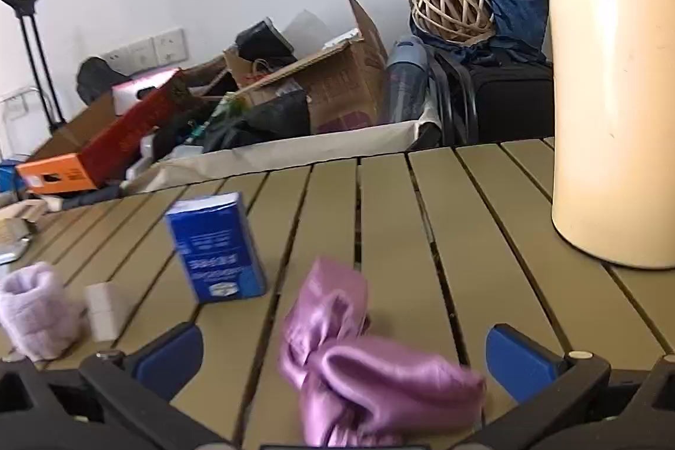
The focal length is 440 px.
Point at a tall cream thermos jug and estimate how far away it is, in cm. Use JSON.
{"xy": [639, 52], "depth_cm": 20.0}
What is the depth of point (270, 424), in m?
0.206
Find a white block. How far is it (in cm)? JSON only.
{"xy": [104, 310], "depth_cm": 28.6}
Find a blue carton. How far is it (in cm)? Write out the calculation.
Position in the image: (217, 249)
Endpoints: (200, 197), (230, 300)
Span in the image = sqrt((230 - 200)**2 + (300 - 197)**2) = 107 px
Physical span ~ 7.7 cm
Depth = focal length * physical span / span in the image = 440 * 7.7 / 107 = 31.7 cm
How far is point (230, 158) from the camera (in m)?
0.603
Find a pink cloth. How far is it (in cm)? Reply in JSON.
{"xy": [375, 378], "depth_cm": 16.8}
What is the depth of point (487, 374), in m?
0.212
